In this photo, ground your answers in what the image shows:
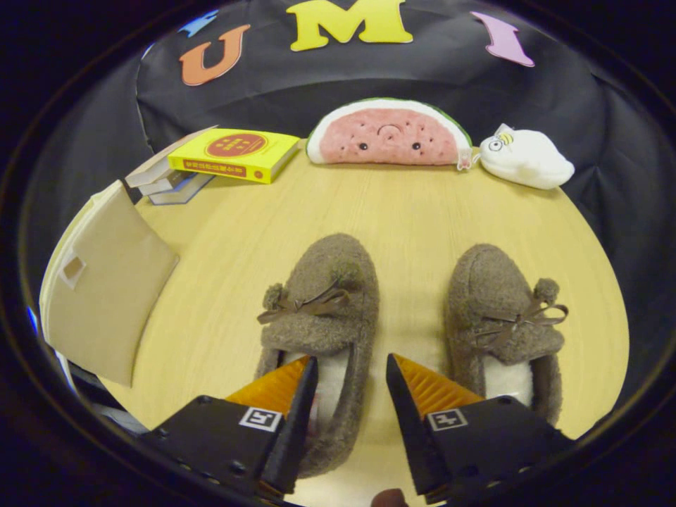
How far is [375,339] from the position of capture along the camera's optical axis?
175 mm

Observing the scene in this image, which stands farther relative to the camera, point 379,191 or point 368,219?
point 379,191

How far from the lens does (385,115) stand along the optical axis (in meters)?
0.310

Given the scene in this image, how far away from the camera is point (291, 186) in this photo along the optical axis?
38.5 cm

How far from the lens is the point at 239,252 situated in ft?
0.885

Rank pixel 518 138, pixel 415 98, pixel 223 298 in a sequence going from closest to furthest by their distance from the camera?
pixel 223 298 → pixel 518 138 → pixel 415 98

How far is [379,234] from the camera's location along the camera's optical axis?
10.61 inches

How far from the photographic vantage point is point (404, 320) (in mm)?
184

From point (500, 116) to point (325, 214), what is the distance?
66.2cm

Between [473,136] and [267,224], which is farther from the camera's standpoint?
[473,136]

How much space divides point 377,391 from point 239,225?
299mm

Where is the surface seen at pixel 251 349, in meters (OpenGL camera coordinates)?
(-0.080, -0.097, -0.176)

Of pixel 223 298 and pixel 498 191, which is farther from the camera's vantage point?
pixel 498 191

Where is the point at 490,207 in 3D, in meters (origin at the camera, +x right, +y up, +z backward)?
(0.239, 0.086, -0.293)

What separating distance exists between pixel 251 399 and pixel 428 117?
1.485 ft

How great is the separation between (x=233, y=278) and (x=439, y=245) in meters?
0.242

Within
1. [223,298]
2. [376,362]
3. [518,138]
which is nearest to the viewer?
[376,362]

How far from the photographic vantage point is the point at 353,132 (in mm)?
341

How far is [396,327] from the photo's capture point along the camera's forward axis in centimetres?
18.0

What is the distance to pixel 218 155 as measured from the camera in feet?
1.231

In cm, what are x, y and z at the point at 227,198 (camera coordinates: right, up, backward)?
(-21.7, 12.2, -39.1)

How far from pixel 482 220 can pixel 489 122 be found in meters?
0.512

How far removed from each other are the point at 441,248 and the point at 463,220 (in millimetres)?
80
